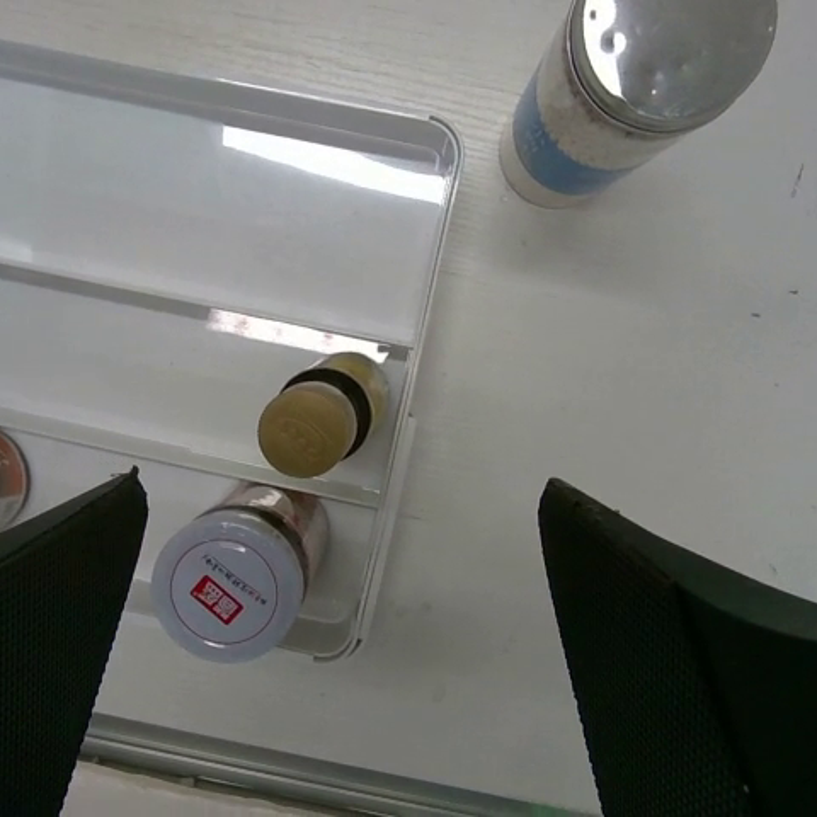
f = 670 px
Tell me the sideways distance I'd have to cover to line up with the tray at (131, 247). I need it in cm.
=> 12.0 cm to the left
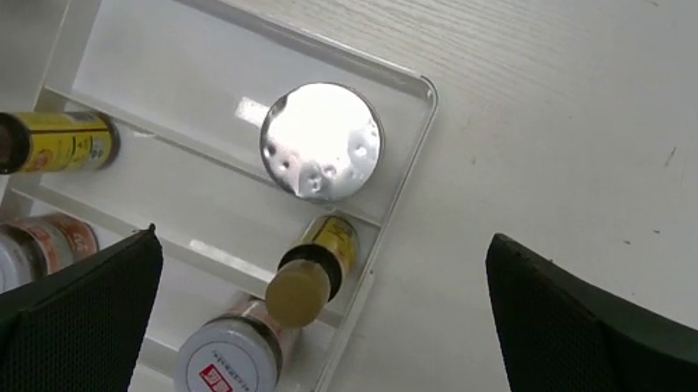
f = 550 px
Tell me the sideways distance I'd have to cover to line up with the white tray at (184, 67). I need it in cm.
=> 11.6 cm to the left
